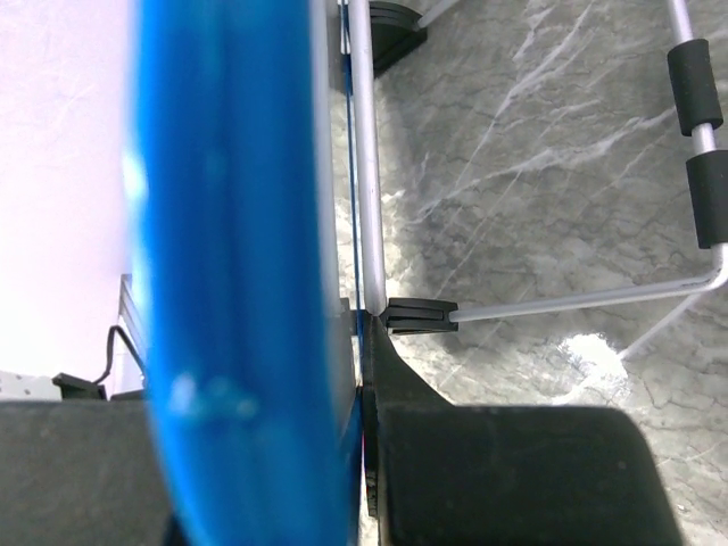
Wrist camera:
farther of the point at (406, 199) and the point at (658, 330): the point at (406, 199)
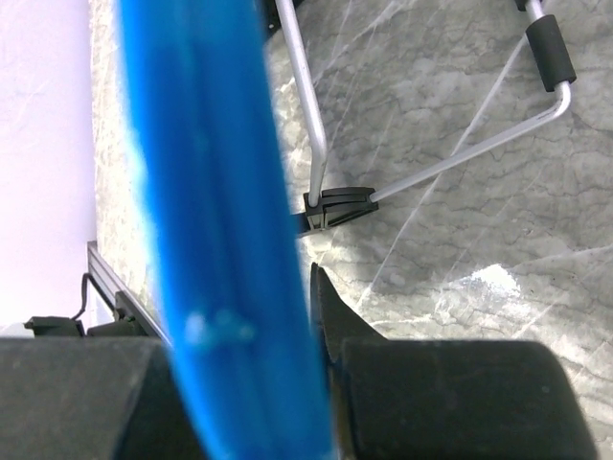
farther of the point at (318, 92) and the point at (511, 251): the point at (318, 92)
